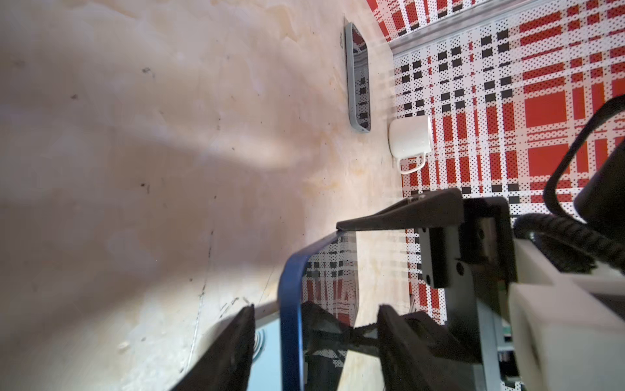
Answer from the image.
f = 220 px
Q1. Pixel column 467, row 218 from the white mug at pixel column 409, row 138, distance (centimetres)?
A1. 40.5

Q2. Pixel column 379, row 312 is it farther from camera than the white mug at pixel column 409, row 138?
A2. No

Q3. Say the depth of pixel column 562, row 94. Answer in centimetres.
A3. 51.1

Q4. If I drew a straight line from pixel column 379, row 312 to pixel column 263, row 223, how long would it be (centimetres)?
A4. 10.6

